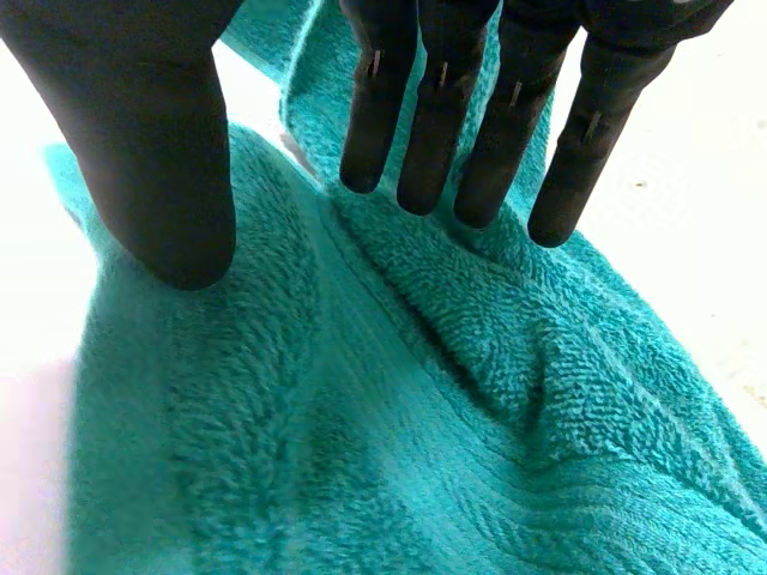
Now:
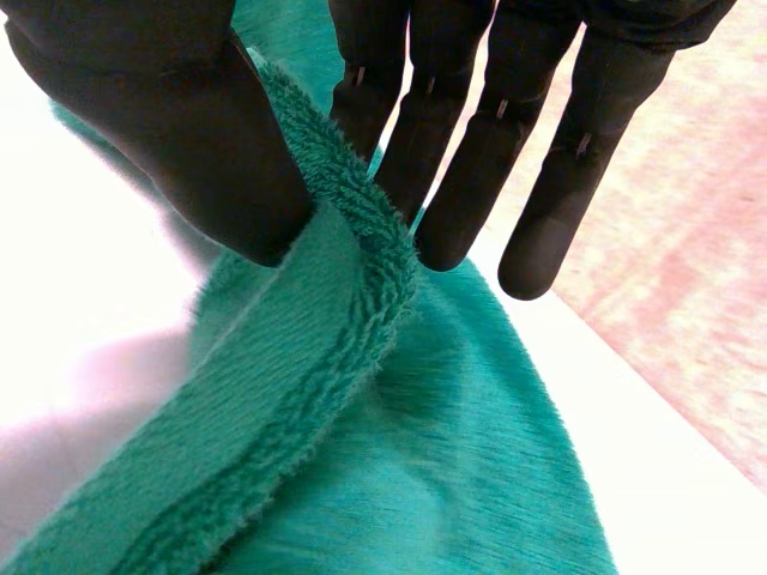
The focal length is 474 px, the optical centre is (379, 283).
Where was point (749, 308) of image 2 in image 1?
out of view
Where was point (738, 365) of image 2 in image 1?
out of view
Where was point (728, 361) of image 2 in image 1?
out of view
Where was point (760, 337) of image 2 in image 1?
out of view
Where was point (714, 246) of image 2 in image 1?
out of view
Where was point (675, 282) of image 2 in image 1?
out of view
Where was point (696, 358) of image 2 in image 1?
out of view
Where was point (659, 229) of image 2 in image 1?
out of view
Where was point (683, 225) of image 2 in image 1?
out of view
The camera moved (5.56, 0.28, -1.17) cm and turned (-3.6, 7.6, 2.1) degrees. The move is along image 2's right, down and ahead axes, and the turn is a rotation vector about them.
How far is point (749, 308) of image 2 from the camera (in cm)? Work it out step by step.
In image 1: out of view, so can't triangulate
Depth by eye: about 45.3 cm
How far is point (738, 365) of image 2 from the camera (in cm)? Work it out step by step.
In image 1: out of view, so can't triangulate
Depth by eye: about 46.8 cm
